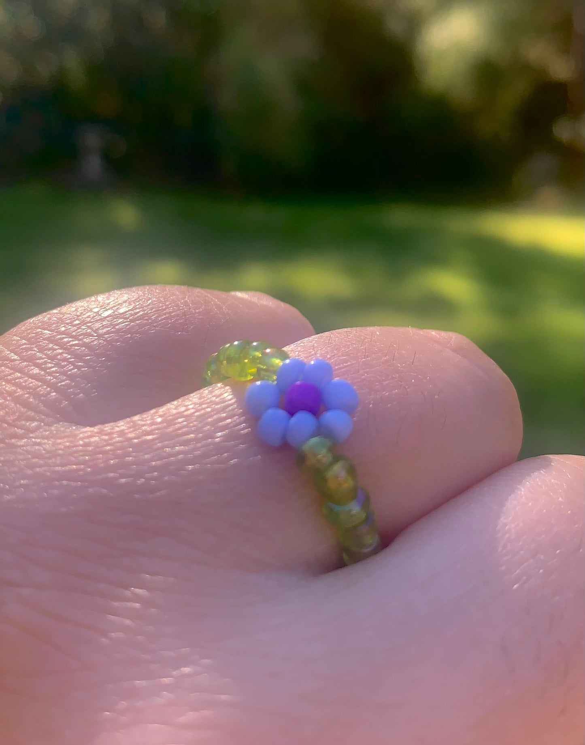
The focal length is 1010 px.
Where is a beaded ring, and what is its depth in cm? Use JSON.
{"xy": [305, 428], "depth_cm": 7.5}
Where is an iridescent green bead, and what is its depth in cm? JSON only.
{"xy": [337, 480], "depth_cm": 7.4}
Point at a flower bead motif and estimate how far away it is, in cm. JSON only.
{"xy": [302, 404], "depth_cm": 7.6}
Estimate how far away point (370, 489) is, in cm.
7.7
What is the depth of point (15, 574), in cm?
7.4
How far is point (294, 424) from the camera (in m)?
0.075
